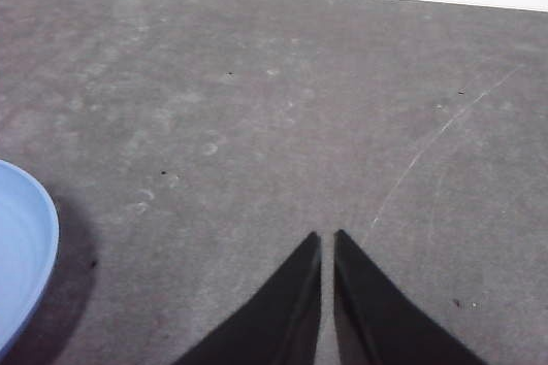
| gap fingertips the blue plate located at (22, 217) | 219 millimetres |
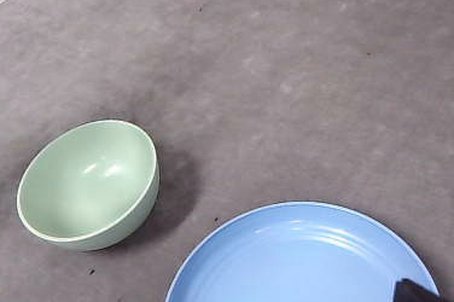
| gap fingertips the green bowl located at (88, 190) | 448 millimetres |
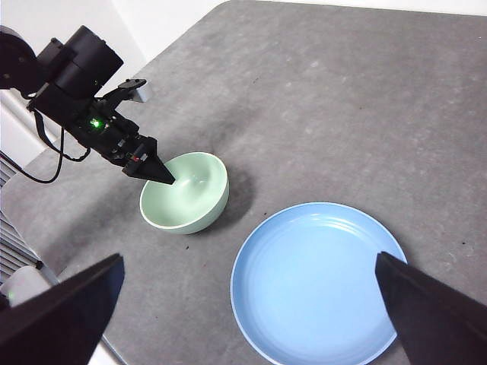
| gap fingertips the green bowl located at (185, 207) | 426 millimetres |
